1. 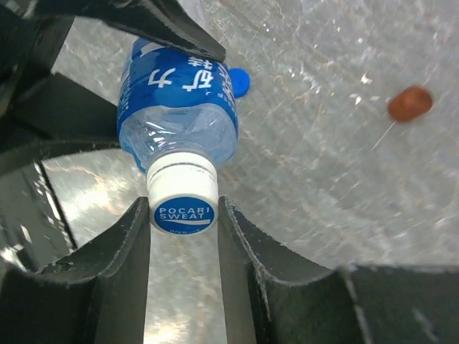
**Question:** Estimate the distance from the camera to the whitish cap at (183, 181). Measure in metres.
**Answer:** 0.135 metres, roughly.

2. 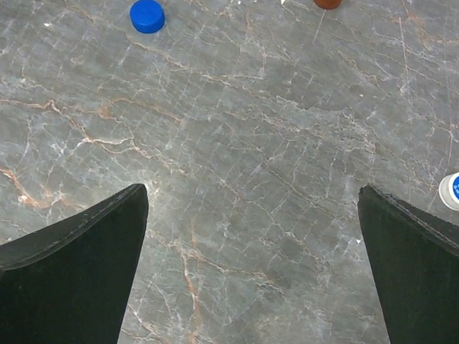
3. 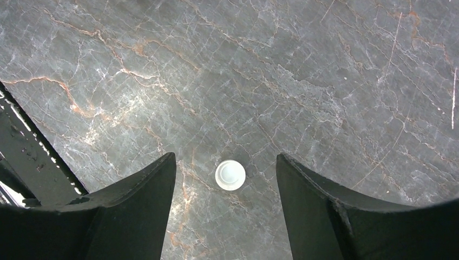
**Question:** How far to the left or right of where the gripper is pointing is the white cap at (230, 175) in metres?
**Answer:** Something like 0.004 metres right.

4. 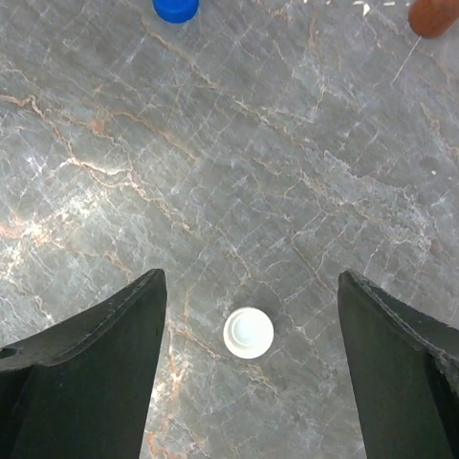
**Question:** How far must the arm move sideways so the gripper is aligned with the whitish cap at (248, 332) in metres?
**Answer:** About 0.004 metres left.

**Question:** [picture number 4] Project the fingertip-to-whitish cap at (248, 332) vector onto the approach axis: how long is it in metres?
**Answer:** About 0.036 metres.

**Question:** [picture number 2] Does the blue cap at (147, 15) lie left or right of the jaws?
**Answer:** The answer is left.

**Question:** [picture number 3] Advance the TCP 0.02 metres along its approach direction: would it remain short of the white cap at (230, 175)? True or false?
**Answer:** true

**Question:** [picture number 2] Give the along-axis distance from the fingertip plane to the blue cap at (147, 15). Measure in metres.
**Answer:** 0.221 metres in the pointing direction.

